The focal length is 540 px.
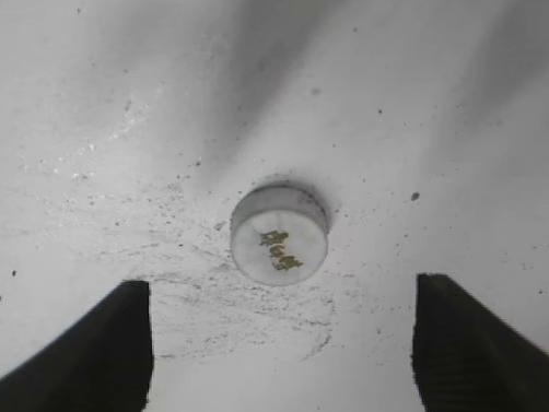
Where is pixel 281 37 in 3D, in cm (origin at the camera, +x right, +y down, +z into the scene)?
(0.2, -4.1, 13.0)

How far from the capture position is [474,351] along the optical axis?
8.7cm

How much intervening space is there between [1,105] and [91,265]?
55 millimetres

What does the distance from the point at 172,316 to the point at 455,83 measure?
116 millimetres

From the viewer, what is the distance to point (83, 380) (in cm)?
8.4

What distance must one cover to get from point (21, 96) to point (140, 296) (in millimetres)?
68

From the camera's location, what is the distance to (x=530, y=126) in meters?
0.140

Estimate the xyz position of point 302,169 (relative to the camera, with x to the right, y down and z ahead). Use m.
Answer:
(0.008, -0.010, 0.150)

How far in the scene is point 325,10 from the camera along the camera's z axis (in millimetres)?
127

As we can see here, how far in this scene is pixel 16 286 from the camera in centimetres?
17.7

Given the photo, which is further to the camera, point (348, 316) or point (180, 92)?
point (348, 316)

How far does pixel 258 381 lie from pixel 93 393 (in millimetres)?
120

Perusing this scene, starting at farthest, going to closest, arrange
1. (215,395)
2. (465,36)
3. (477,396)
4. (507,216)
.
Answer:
(215,395) > (507,216) > (465,36) > (477,396)

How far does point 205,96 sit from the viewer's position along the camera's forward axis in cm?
13.9

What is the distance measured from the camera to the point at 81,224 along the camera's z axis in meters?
0.163

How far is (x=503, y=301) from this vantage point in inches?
6.85

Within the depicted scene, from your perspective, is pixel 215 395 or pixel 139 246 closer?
pixel 139 246

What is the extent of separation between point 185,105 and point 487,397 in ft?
0.323

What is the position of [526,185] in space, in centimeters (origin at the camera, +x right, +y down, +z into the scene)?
(7.1, -0.6, 15.0)

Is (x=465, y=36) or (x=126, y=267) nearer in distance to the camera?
(x=465, y=36)

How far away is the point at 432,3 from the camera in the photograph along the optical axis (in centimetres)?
12.5

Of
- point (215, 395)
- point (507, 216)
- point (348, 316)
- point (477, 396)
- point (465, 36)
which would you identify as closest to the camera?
point (477, 396)

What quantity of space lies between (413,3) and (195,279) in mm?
104
